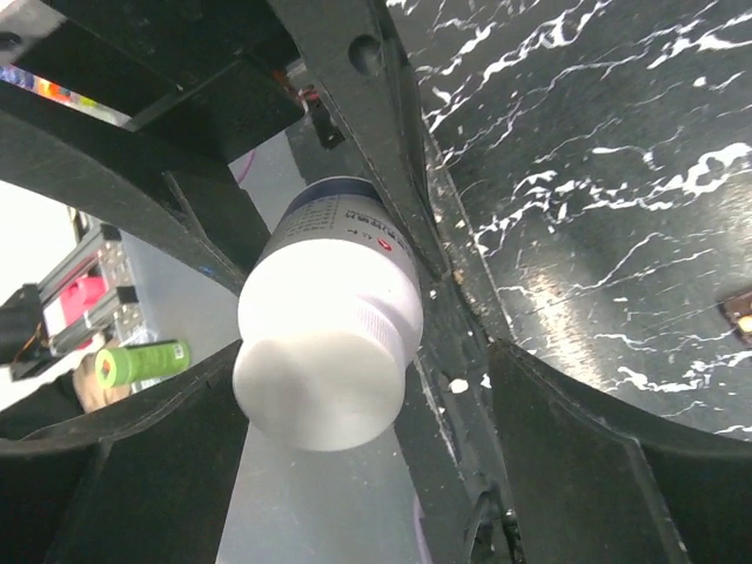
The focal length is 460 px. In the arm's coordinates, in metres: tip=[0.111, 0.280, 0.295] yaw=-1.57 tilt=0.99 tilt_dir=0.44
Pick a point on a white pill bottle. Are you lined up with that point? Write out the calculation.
White pill bottle: at (330, 311)
Where the gripper would land if lowered vertically: (553, 309)
Offset right in the picture ≈ 0.020 m, after correcting for the viewing angle (in raw pixels, the point is left of the landing spot)
Offset up in the picture ≈ 0.015 m
Picture right, in the arm's axes = (cos(yaw), sin(yaw)) = (cos(-1.57), sin(-1.57)) = (0.001, -1.000)
Picture up, in the arm's axes = (-sin(yaw), cos(yaw)) = (1.000, 0.001)
Move = offset right × picture right + offset up × picture up = 0.020 × (0.001, -1.000) + 0.015 × (1.000, 0.001) = (0.015, -0.020) m
Goal = tip + move = (0.111, 0.280) + (0.015, -0.020) = (0.126, 0.260) m
Distance to move = √(0.015² + (-0.020)²) = 0.025 m
Lined up (within 0.02 m)? 0.025 ≥ 0.02, so no
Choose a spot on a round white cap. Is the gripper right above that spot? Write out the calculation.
Round white cap: at (320, 373)
Where the gripper would land if lowered vertically: (553, 309)
Offset right in the picture ≈ 0.016 m, after correcting for the viewing angle (in raw pixels, the point is left of the landing spot)
Offset up in the picture ≈ 0.001 m
Picture right, in the arm's axes = (cos(yaw), sin(yaw)) = (cos(-1.57), sin(-1.57)) = (0.001, -1.000)
Picture up, in the arm's axes = (-sin(yaw), cos(yaw)) = (1.000, 0.001)
Move = offset right × picture right + offset up × picture up = 0.016 × (0.001, -1.000) + 0.001 × (1.000, 0.001) = (0.001, -0.016) m
Goal = tip + move = (0.111, 0.280) + (0.001, -0.016) = (0.112, 0.264) m
Distance to move = √(0.001² + (-0.016)²) = 0.016 m
Lined up (within 0.02 m)? 0.016 < 0.02, so yes
